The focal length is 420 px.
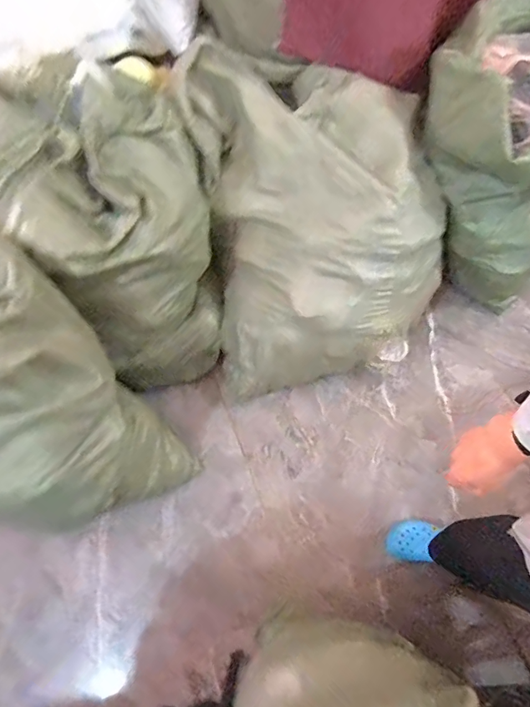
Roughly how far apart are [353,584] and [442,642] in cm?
26.2

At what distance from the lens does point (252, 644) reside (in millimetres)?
1022

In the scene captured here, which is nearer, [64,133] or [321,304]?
[64,133]

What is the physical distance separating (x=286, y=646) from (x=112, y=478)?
61.9cm

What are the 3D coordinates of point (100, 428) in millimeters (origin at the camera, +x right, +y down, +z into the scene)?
(-366, 178, 980)

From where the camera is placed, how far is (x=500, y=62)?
0.943 metres

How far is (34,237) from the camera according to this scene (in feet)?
2.820

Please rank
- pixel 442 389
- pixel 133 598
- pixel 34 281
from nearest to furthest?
pixel 34 281 < pixel 133 598 < pixel 442 389

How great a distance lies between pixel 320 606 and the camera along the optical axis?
1061mm

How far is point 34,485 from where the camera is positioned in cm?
87.9

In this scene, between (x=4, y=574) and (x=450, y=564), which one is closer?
(x=450, y=564)

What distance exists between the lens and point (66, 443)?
920 millimetres

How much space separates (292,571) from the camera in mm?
1107

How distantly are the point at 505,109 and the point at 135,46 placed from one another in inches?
35.34

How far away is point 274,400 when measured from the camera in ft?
4.284

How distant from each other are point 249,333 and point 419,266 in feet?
1.515

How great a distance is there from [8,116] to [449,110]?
0.892m

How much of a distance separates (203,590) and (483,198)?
1.225 m

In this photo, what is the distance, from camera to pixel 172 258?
3.268ft

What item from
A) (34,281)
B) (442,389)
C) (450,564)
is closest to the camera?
(34,281)

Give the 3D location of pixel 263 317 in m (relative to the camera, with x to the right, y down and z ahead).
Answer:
(0.004, -0.083, 1.124)

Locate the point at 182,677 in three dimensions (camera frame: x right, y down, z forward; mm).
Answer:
(-217, 861, 1039)
